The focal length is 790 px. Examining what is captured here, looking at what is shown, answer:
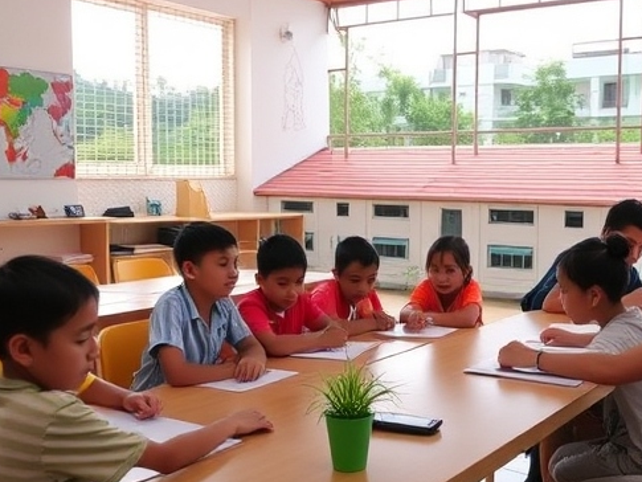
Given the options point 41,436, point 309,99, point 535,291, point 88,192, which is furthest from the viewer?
point 309,99

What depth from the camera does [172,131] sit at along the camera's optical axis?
25.7 feet

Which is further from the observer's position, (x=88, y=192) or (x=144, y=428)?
(x=88, y=192)

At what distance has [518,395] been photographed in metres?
1.88

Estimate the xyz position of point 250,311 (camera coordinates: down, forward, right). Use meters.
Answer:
(0.22, 2.51, -0.22)

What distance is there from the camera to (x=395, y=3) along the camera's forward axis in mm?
8822

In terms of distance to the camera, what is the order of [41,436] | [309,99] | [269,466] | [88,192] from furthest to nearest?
[309,99] > [88,192] > [269,466] > [41,436]

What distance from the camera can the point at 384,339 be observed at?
2.71m

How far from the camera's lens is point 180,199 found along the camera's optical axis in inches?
293

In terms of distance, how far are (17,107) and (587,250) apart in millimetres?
5127

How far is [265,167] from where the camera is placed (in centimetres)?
870

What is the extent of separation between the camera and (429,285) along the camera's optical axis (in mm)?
3159

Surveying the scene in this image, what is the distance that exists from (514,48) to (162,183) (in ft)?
12.9

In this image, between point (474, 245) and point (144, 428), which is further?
point (474, 245)

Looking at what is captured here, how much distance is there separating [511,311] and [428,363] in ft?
16.2

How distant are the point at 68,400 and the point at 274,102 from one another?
7.73m

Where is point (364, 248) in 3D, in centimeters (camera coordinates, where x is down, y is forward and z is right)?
(3, 290, 16)

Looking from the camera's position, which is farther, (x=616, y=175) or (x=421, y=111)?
(x=421, y=111)

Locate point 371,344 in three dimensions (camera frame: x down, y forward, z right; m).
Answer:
(0.34, 2.57, 0.16)

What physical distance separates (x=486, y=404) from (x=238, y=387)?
622 mm

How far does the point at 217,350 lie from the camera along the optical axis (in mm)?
2312

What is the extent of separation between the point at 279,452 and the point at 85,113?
234 inches

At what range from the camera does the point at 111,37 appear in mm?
7120
